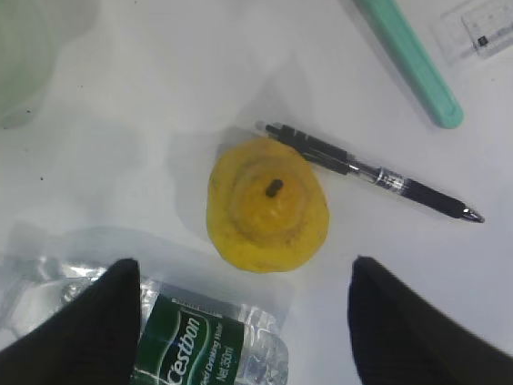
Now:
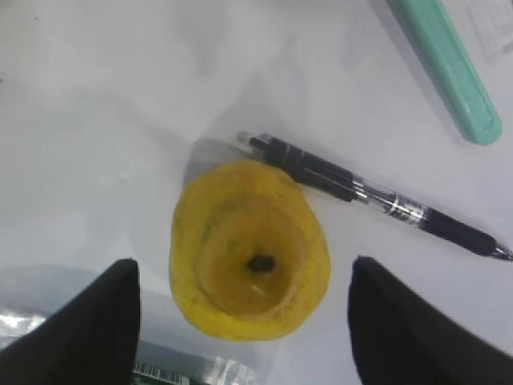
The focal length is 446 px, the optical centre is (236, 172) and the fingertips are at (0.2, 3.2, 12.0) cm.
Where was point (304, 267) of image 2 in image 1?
[307, 207]
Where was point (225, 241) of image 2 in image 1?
[249, 188]
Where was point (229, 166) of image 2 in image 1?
[250, 140]
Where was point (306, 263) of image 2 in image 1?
[309, 205]
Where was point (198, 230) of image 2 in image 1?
[229, 184]
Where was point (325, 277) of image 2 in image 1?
[324, 222]
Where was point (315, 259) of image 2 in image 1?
[315, 204]
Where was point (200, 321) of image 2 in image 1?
[231, 252]
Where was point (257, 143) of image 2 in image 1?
[271, 128]
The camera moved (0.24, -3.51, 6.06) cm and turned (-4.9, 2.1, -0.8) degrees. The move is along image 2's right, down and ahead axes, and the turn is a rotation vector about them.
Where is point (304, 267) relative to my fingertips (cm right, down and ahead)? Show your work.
Match in image 1: (307, 207)
Lens distortion: small
Corrected for the turn = (307, 207) rotated by (4.9, -2.1, 0.8) degrees = (290, 170)
Shift in y = 170 - 267 = -97 px
Pixels from centre = 170 - 172 = -2 px
Depth = (focal length * move down - pixels from centre * move ahead) / shift = (446 * (-3.51) - (-2) * 6.06) / (-97) = (-1565.46 - (-12.12)) / (-97) = -1553.34 / (-97) = 16.0 cm
Right of the camera = (x - centre x) * depth / focal length = (304 - 236) * 16.0 / 446 = 2.4 cm
Down from the camera = (y - centre y) * depth / focal length = (267 - 172) * 16.0 / 446 = 3.4 cm
Offset = (right, down, depth) - fingertips = (2.4, 3.4, 16.0) - (0.2, 3.2, 12.0) = (2.2, 0.2, 4.0) cm
Would the fingertips close on that exact spot? no
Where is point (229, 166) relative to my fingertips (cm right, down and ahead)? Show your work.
Match in image 1: (250, 140)
Lens distortion: small
Corrected for the turn = (250, 140) rotated by (4.9, -2.1, 0.8) degrees = (234, 101)
Shift in y = 101 - 166 = -65 px
Pixels from centre = 101 - 172 = -71 px
Depth = (focal length * move down - pixels from centre * move ahead) / shift = (446 * (-3.51) - (-71) * 6.06) / (-65) = (-1565.46 - (-430.26)) / (-65) = -1135.2 / (-65) = 17.5 cm
Right of the camera = (x - centre x) * depth / focal length = (229 - 236) * 17.5 / 446 = -0.3 cm
Down from the camera = (y - centre y) * depth / focal length = (166 - 172) * 17.5 / 446 = -0.2 cm
Offset = (right, down, depth) - fingertips = (-0.3, -0.2, 17.5) - (0.2, 3.2, 12.0) = (-0.5, -3.4, 5.5) cm
Would the fingertips close on that exact spot? no
